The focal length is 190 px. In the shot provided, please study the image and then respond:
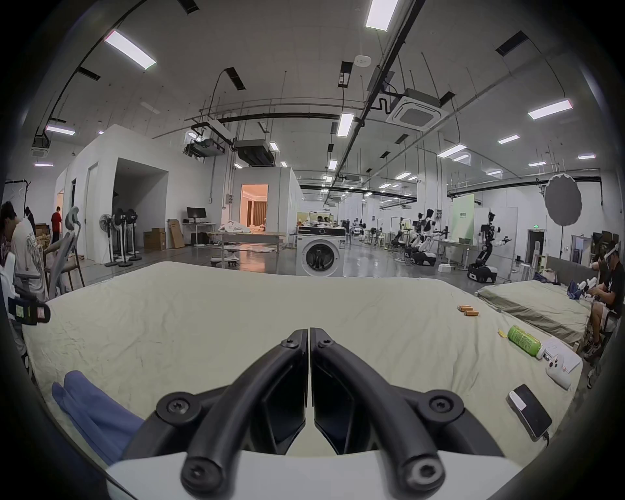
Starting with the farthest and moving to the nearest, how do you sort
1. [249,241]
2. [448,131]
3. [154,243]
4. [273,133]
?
[273,133], [448,131], [154,243], [249,241]

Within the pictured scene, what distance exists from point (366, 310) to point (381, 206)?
8223mm

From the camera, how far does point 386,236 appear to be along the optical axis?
7740 mm

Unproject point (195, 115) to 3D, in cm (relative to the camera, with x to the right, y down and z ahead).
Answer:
(-453.9, -523.8, 490.9)

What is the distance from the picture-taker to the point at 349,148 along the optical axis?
229.23 inches

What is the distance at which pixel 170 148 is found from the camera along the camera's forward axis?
3.78 metres

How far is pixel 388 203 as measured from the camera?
7951 mm

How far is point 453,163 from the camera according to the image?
285.52 inches

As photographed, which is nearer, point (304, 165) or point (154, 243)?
point (154, 243)

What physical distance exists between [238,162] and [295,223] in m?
3.62

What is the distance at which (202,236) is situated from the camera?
5.45m

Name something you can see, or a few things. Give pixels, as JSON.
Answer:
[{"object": "green bottle", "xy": [521, 340]}, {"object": "phone", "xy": [530, 411]}, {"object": "shirt", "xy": [90, 413]}]

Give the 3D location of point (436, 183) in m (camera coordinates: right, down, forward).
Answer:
(4.812, -2.616, 5.868)

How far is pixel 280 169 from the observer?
6.64 meters

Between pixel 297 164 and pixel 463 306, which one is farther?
pixel 297 164

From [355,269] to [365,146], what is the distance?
24.150ft

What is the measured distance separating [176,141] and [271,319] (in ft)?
30.12

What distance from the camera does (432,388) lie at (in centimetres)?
25.9
